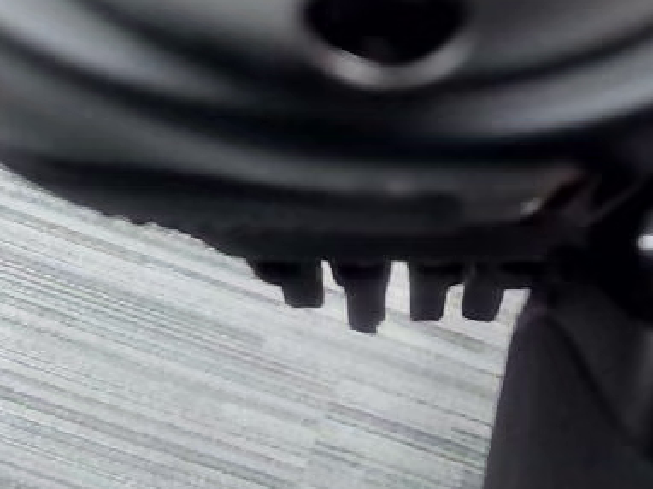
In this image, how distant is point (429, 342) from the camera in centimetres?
51.3

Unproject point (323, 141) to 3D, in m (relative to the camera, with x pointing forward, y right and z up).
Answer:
(0.050, 0.000, 0.009)

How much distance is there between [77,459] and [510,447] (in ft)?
1.51

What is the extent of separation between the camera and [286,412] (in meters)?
0.46

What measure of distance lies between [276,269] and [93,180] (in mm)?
39

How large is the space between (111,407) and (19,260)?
18.4 centimetres

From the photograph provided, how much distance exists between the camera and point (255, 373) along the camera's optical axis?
48.4cm

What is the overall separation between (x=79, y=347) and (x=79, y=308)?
0.138 feet

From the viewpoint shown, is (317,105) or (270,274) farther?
(270,274)

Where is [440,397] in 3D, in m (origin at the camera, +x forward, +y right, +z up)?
(0.475, 0.111, -0.151)

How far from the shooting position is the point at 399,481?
42.5 centimetres

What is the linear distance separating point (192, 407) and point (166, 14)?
0.46 meters

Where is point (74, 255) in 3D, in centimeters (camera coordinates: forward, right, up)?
(55.5, -24.6, -1.6)

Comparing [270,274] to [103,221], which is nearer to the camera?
[270,274]

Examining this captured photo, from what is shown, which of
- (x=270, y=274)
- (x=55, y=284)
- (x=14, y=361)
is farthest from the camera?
(x=55, y=284)

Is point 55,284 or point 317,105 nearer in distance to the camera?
point 317,105

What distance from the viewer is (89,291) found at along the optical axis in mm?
530

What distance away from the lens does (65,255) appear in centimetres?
55.4

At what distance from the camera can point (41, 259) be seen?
550mm

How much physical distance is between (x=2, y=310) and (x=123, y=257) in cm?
11.3

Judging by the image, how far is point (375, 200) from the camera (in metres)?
0.06

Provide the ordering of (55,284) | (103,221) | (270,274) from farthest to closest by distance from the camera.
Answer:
(103,221)
(55,284)
(270,274)

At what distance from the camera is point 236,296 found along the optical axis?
535 mm
